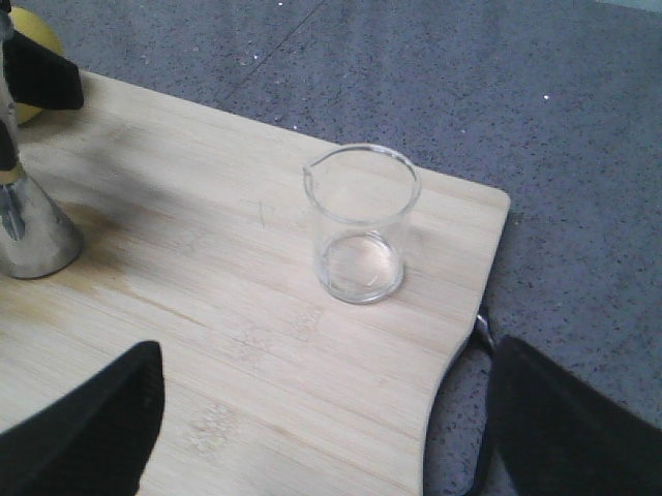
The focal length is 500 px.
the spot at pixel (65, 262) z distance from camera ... 25.2 cm
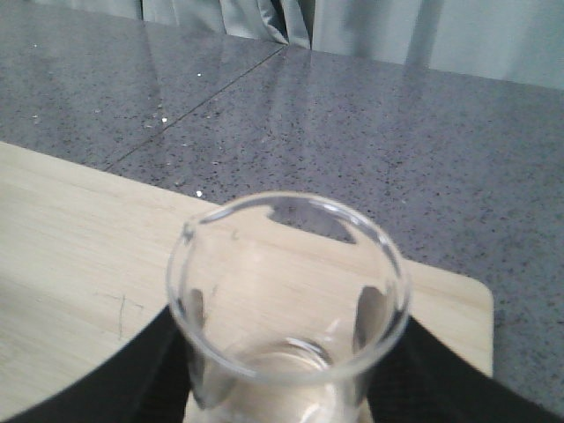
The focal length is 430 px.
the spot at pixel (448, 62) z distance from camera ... 46.5 cm
